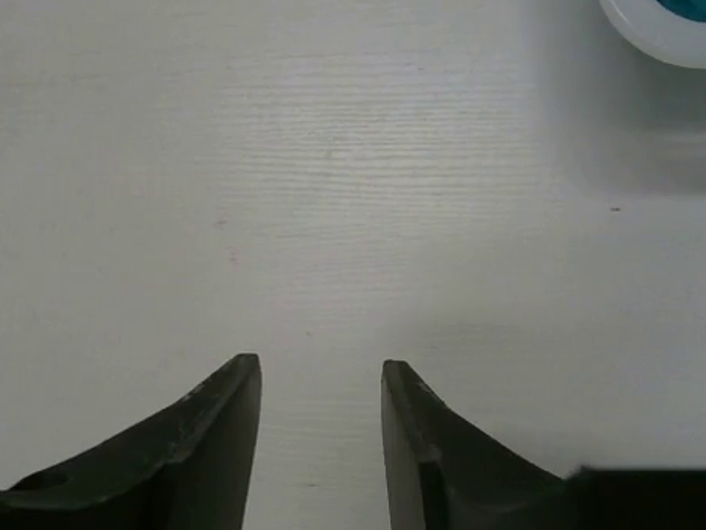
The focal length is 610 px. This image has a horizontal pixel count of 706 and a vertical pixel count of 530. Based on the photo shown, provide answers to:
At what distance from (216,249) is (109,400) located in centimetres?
10.9

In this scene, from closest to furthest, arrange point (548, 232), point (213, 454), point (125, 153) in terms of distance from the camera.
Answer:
point (213, 454) < point (548, 232) < point (125, 153)

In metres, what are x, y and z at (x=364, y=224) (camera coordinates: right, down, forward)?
(0.006, -0.021, 0.322)

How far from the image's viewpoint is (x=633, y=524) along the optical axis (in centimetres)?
3.2

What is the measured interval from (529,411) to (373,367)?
0.268 feet

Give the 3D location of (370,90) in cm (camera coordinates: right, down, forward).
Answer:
(0.9, -9.1, 32.5)

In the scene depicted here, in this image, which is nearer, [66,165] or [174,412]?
[174,412]

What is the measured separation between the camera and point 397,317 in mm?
317

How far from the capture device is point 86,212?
1.154 ft

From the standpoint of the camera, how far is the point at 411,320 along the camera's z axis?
0.316 metres

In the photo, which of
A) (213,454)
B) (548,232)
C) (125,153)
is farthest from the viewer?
(125,153)

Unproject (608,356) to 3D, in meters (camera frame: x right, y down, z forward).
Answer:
(0.126, 0.045, 0.298)

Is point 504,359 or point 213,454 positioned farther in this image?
point 504,359

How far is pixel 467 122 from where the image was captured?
31.5 centimetres

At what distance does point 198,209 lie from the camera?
33.9 centimetres

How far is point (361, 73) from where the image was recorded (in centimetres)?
32.6

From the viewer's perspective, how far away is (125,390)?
0.343 meters

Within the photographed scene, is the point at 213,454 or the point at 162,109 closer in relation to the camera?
the point at 213,454

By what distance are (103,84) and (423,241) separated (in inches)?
8.06

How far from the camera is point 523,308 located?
0.306 metres

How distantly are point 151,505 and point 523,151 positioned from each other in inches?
10.94

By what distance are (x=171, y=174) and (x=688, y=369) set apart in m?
0.286

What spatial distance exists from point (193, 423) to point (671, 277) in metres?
0.267
